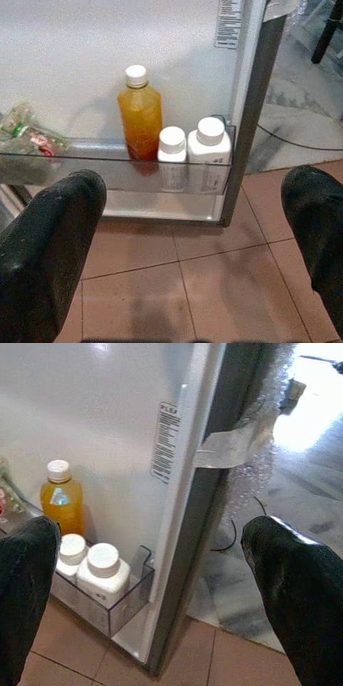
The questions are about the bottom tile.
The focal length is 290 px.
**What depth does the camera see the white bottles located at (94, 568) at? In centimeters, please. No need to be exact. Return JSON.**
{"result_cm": 37}

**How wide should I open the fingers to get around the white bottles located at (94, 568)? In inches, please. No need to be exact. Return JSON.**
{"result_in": 3}

